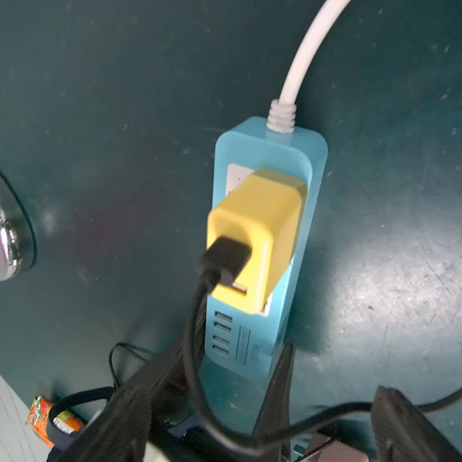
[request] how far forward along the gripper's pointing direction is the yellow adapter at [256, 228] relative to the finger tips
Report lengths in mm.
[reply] 41
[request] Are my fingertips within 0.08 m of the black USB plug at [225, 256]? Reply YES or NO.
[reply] YES
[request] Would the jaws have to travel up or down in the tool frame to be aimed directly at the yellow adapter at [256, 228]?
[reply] up
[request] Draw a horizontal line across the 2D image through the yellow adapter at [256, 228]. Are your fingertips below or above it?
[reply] below
